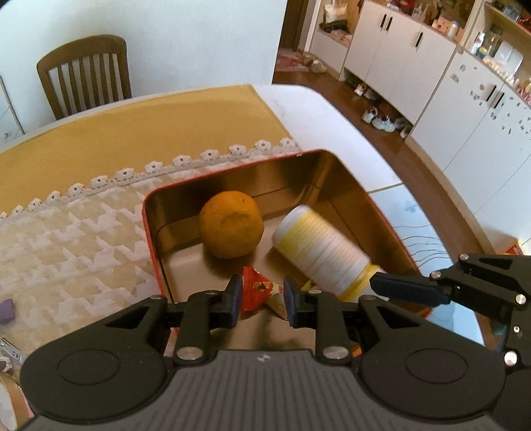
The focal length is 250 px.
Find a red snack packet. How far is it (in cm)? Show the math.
Pixel: (257, 286)
Opposite edges: (257, 271), (257, 308)
Apparent size = 308 − 271 = 37 px
Real size ≈ 2.8 cm
Depth = focal length × real size ÷ apparent size = 250 × 2.8 ÷ 37 = 18.9 cm
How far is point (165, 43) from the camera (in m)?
0.756
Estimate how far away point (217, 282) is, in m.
0.208
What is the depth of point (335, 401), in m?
0.042
